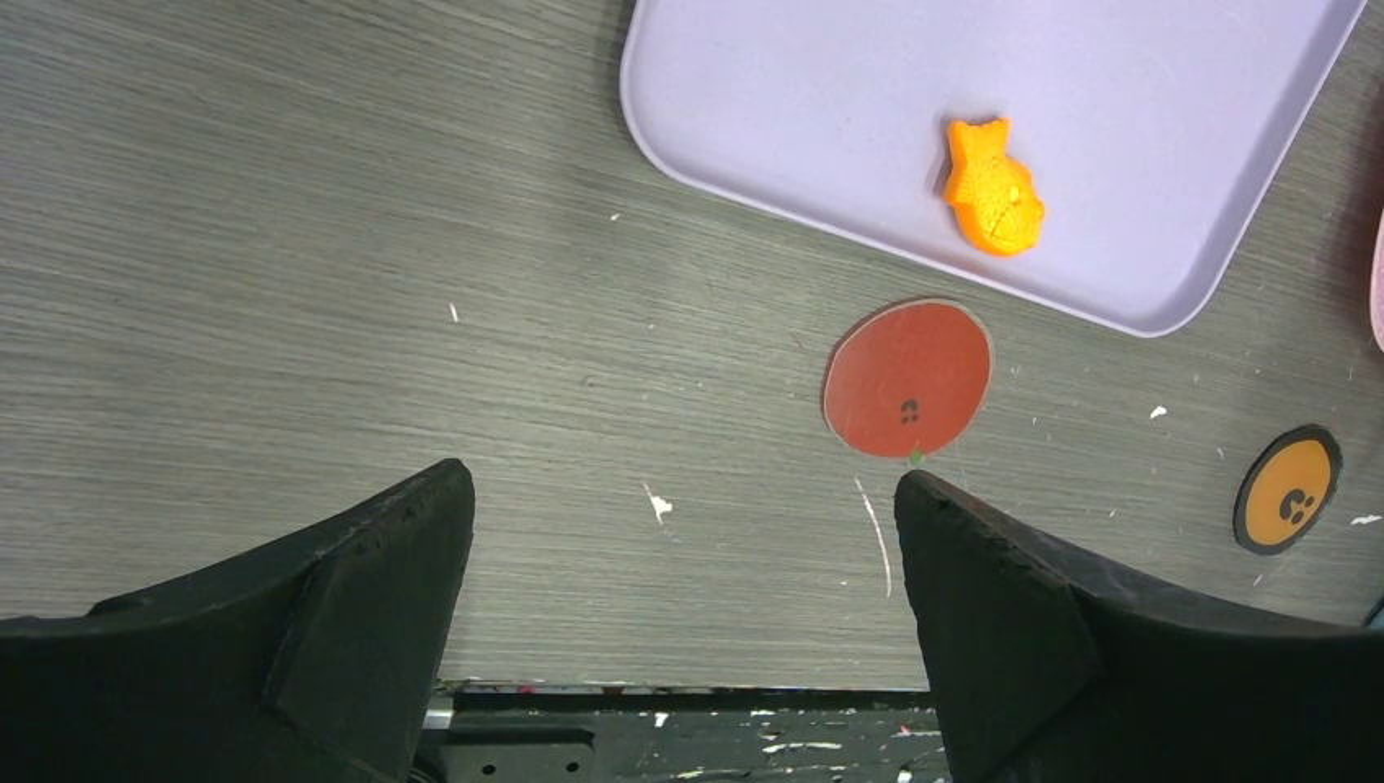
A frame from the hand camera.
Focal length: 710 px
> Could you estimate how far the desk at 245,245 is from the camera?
23.5 centimetres
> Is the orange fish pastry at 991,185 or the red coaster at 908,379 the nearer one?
the orange fish pastry
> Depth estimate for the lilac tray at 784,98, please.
26.5 centimetres
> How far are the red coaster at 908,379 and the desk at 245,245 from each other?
27.1 centimetres
